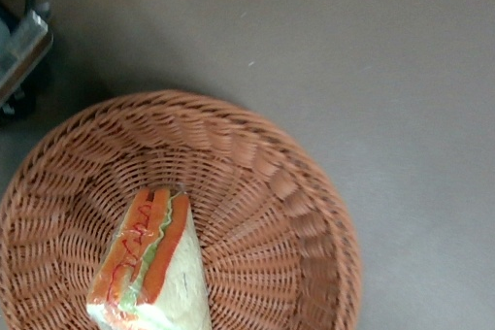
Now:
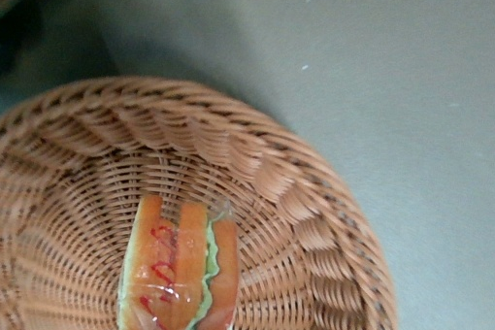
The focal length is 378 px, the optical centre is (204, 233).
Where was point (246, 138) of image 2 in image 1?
[215, 120]
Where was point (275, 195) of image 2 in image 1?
[248, 161]
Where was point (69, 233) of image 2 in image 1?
[99, 226]
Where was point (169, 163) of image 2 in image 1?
[165, 155]
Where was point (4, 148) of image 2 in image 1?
[43, 167]
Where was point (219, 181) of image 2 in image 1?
[206, 161]
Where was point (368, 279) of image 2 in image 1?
[325, 203]
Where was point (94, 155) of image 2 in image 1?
[108, 161]
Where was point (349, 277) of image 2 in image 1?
[313, 207]
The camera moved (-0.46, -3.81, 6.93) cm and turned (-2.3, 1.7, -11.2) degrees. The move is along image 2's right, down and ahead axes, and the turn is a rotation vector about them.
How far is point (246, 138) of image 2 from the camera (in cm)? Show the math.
Match in image 1: (215, 120)
Lens distortion: small
With the camera's turn undone = (215, 120) rotated by (2.3, -1.7, 11.2) degrees = (227, 107)
Shift in y = 107 - 138 = -31 px
Pixels from centre = 107 - 233 = -126 px
Depth = (focal length * move down - pixels from centre * move ahead) / shift = (378 * (-3.81) - (-126) * 6.93) / (-31) = (-1440.18 - (-873.18)) / (-31) = -567 / (-31) = 18.3 cm
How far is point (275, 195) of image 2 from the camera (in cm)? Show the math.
Match in image 1: (248, 161)
Lens distortion: small
With the camera's turn undone = (248, 161) rotated by (2.3, -1.7, 11.2) degrees = (252, 154)
Shift in y = 154 - 195 = -41 px
Pixels from centre = 154 - 233 = -79 px
Depth = (focal length * move down - pixels from centre * move ahead) / shift = (378 * (-3.81) - (-79) * 6.93) / (-41) = (-1440.18 - (-547.47)) / (-41) = -892.71 / (-41) = 21.8 cm
